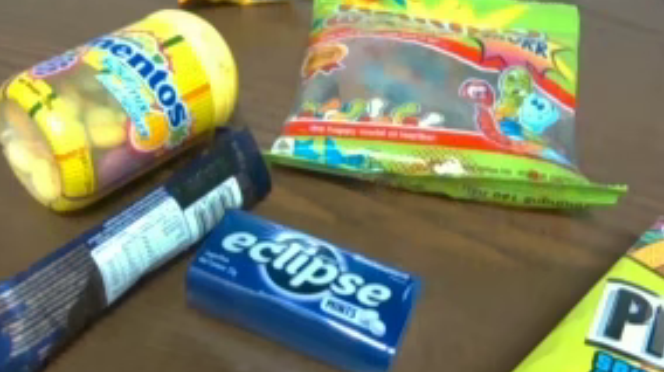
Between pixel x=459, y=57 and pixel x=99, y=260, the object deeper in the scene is pixel x=459, y=57.
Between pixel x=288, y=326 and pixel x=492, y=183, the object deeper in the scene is pixel x=492, y=183.
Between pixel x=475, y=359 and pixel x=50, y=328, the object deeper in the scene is pixel x=475, y=359.
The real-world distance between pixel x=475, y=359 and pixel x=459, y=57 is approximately 6.4 in.
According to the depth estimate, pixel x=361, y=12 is 16.3 in from the camera.
